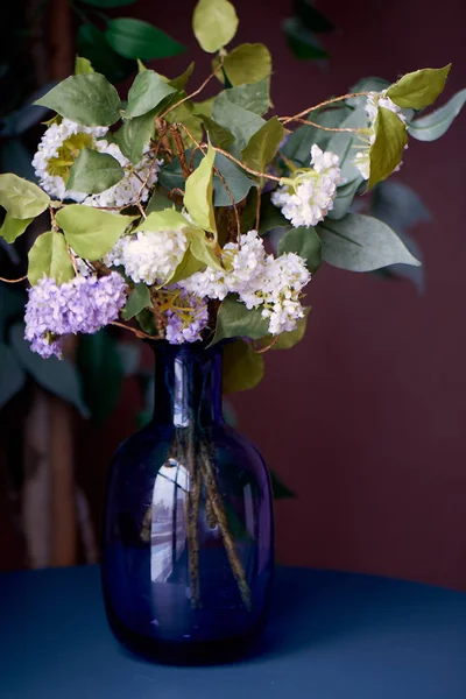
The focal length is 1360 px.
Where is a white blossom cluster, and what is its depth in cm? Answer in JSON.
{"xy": [256, 282], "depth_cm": 98.2}
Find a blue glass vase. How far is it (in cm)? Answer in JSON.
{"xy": [188, 521], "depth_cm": 104.8}
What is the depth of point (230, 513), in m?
1.060
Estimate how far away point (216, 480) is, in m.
1.058
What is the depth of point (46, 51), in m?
1.546
